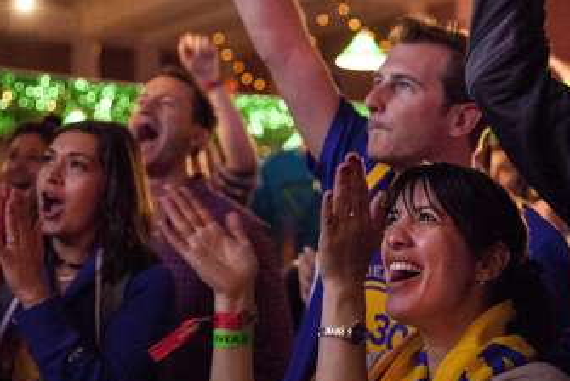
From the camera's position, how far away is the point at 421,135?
7.39 feet

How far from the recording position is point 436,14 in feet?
37.0

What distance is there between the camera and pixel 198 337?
2.71 metres

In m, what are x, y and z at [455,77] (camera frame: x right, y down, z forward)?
(0.37, -0.24, 2.29)

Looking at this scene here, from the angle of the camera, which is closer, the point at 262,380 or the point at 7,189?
the point at 7,189

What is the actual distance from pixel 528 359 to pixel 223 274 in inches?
19.6

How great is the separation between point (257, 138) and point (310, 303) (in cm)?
762

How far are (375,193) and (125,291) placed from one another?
59cm

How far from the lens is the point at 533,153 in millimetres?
1635

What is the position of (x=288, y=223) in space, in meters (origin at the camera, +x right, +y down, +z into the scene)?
(0.01, 0.14, 4.38)

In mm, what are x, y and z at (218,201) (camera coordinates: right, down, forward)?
(-200, 33, 3241)

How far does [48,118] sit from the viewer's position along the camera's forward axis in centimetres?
373

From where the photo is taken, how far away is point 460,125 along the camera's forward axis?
2308mm

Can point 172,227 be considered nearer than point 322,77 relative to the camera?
Yes

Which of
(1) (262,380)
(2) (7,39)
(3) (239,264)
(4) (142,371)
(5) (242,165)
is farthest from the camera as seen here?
(2) (7,39)

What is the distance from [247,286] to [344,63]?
10.7 ft

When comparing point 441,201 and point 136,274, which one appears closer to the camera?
point 441,201

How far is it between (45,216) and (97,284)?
258 millimetres

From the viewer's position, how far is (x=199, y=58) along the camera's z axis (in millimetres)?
3907

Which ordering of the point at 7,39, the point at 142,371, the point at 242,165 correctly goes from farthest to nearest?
the point at 7,39 → the point at 242,165 → the point at 142,371

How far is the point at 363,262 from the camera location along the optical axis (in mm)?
1588

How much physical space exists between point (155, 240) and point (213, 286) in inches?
52.6

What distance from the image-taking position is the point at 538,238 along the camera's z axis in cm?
215
